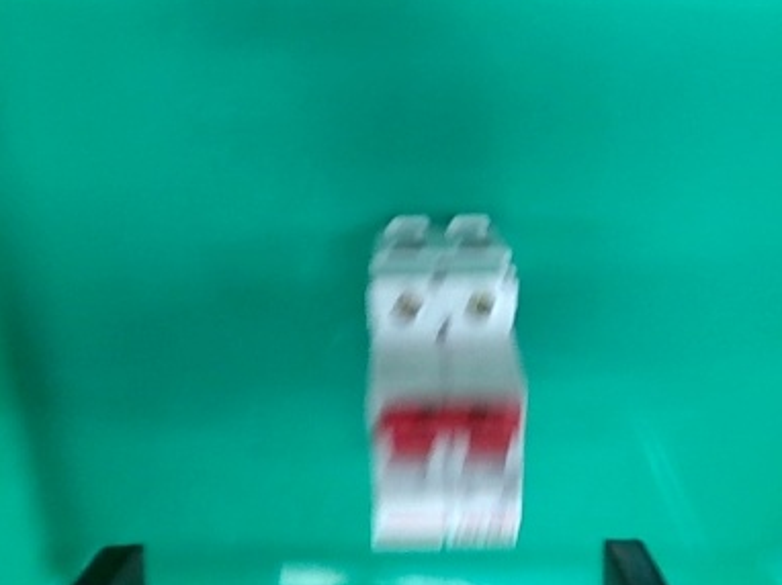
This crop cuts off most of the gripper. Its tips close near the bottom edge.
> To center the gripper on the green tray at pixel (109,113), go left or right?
left
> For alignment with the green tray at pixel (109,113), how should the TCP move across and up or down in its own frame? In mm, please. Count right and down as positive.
(-76, -96)
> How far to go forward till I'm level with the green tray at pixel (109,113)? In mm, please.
65
